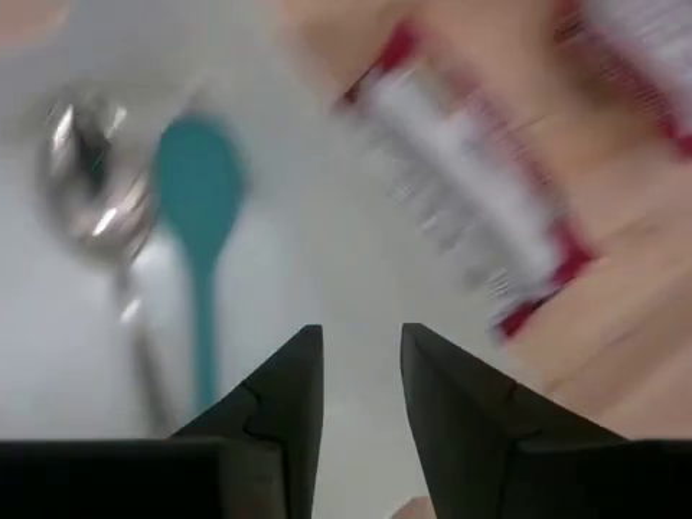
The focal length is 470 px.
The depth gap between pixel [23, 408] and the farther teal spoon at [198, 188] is 0.040 m.
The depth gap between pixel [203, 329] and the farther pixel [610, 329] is 0.092 m.
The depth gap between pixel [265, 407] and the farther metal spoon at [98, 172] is 0.117 m.
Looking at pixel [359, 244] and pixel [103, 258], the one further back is pixel [359, 244].
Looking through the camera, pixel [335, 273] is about 0.215 m away.
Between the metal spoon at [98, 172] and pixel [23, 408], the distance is 0.092 m.
